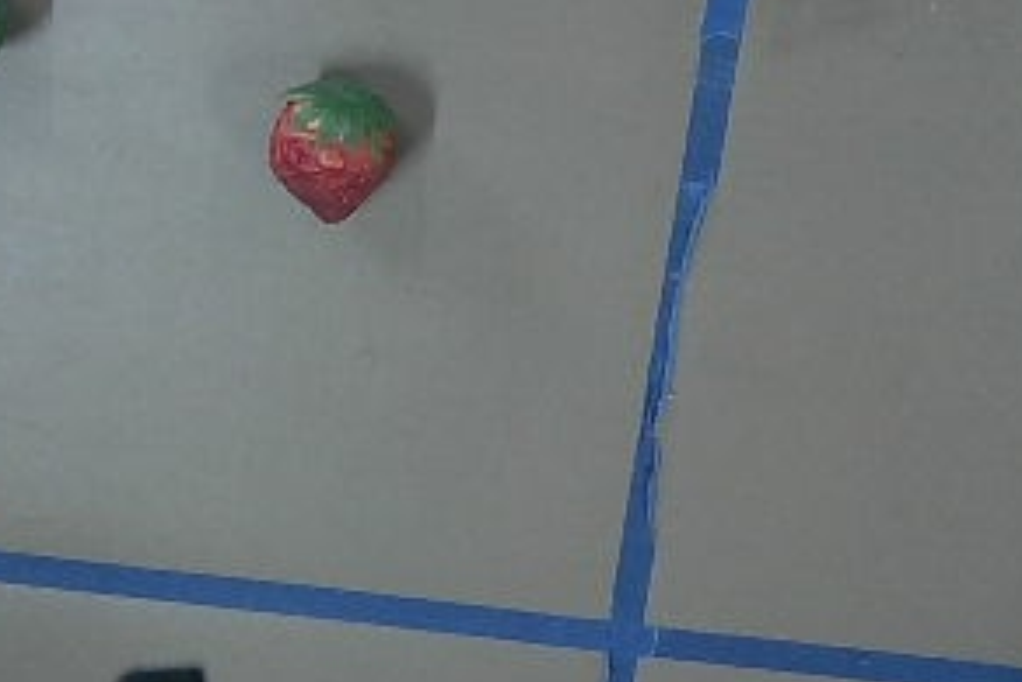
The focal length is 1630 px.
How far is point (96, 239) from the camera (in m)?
0.428
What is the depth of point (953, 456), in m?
0.443
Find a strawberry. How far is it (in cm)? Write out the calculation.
Location: (337, 141)
Opposite edges: (286, 187), (377, 96)
Span in pixels = √((377 - 286)² + (187 - 96)²) = 129 px
Physical span ≈ 3.2 cm
Depth = focal length · physical span / span in pixels = 1630 · 3.2 / 129 = 40.4 cm
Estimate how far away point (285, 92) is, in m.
0.417
